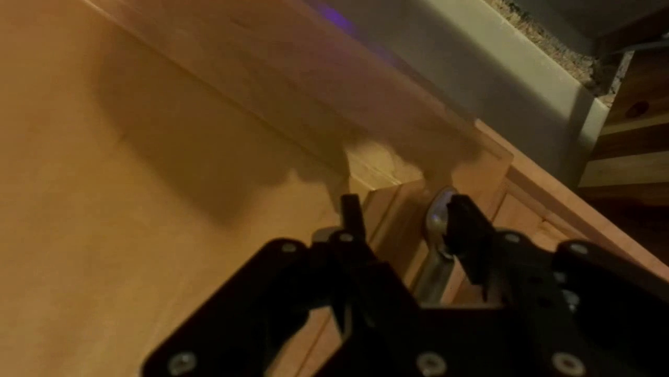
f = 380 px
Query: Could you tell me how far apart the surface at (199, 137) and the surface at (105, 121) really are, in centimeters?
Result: 4.2 centimeters
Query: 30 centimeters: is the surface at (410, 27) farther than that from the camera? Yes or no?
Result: yes
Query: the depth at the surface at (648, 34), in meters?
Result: 0.493 meters
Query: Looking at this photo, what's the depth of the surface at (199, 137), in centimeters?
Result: 17.8 centimeters
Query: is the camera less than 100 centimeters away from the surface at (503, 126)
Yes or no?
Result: yes
